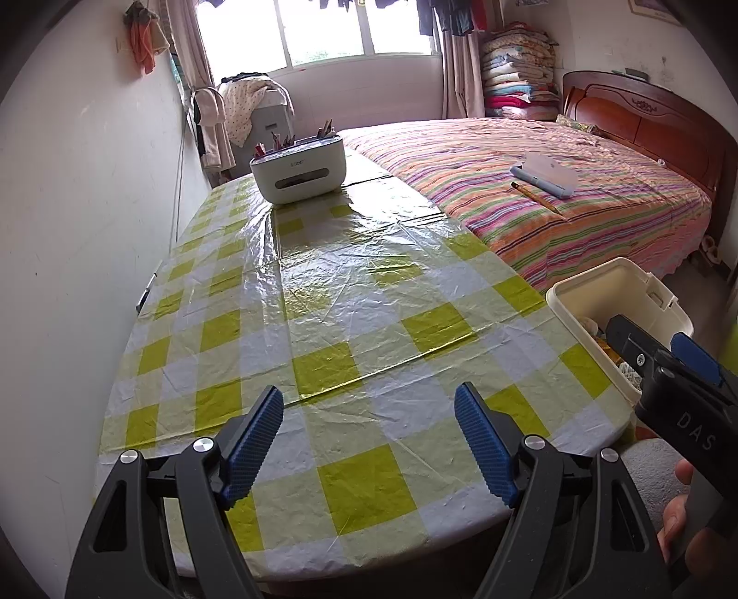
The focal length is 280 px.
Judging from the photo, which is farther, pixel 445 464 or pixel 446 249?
pixel 446 249

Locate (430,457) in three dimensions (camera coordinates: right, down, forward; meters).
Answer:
(0.044, 0.104, 0.181)

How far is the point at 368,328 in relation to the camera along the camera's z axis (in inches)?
11.06

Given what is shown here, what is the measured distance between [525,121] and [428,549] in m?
2.139

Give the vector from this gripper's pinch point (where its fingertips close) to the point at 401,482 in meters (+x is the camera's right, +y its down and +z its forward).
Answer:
(0.023, 0.083, 0.040)

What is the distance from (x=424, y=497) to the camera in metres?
0.160

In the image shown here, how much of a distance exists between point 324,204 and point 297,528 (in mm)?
540

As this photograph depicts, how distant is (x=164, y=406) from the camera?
0.239m

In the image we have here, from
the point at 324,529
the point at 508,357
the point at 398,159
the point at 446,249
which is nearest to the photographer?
the point at 324,529

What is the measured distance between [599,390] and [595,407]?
1.8 centimetres

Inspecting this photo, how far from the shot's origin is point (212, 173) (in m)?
1.432

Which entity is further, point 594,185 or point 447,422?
point 594,185

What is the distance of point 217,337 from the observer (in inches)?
12.03

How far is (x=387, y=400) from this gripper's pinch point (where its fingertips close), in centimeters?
9.9

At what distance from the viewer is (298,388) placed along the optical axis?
0.792ft

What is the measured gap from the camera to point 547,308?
0.851 ft

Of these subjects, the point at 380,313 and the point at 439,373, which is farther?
the point at 380,313

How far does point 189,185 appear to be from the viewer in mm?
1100

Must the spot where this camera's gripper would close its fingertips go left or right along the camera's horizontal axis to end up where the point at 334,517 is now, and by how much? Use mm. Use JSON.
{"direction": "left", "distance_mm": 24}

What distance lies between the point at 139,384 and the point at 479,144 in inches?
42.01

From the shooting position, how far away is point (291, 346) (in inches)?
10.99

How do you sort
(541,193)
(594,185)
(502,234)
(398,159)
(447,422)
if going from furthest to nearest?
1. (398,159)
2. (594,185)
3. (541,193)
4. (502,234)
5. (447,422)

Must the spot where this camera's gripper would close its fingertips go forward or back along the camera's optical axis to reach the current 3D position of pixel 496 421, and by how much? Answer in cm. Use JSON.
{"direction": "back", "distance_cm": 4.4}

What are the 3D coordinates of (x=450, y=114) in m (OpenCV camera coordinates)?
(0.827, -2.020, 2.284)

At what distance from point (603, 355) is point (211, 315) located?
1.492 feet

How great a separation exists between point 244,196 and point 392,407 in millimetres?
744

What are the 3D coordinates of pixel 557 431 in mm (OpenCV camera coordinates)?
(147, 92, 170)
